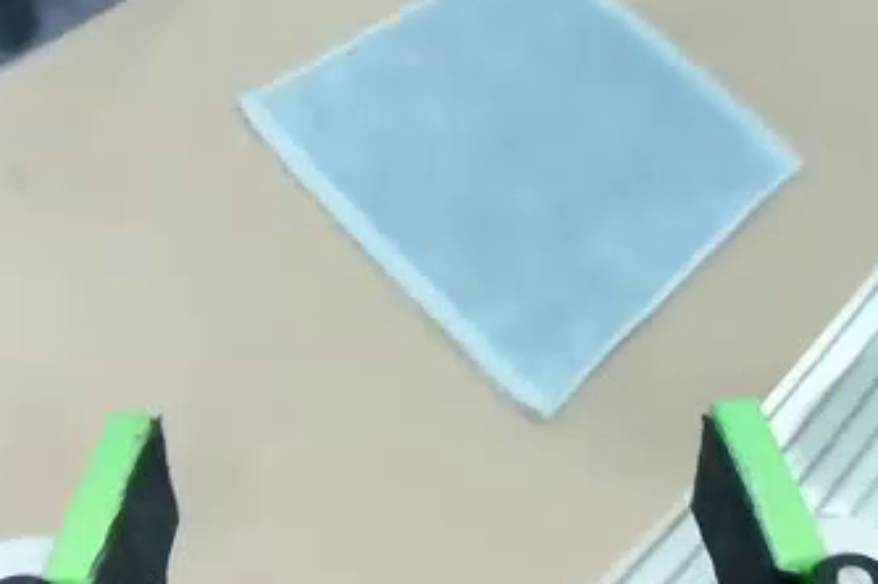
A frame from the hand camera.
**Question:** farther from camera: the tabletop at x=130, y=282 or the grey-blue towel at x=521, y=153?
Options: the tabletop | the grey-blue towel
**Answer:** the grey-blue towel

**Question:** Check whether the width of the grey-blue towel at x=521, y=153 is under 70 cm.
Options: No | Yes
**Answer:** Yes

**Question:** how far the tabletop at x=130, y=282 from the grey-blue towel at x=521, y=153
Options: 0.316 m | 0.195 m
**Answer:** 0.316 m

